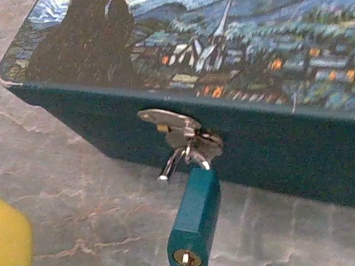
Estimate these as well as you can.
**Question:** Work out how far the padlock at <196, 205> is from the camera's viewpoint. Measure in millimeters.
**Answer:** 107 millimeters.

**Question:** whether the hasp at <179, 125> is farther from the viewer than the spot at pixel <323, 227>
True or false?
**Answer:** False.

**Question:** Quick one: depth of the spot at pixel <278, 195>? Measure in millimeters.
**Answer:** 160 millimeters.

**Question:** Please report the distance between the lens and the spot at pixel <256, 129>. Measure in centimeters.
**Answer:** 10.8 centimeters.

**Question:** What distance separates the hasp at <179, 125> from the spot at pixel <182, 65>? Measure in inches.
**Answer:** 0.7 inches.

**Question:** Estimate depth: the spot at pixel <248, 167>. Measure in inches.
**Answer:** 5.6 inches.

